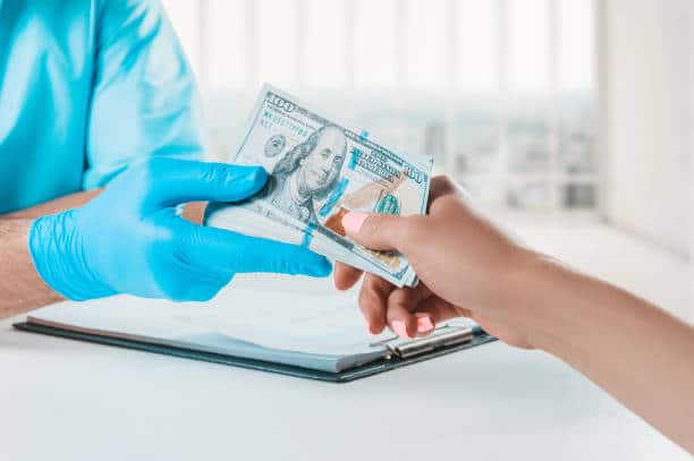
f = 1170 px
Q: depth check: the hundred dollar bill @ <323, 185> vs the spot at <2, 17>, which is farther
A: spot at <2, 17>
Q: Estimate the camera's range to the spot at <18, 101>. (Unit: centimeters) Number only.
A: 108.0
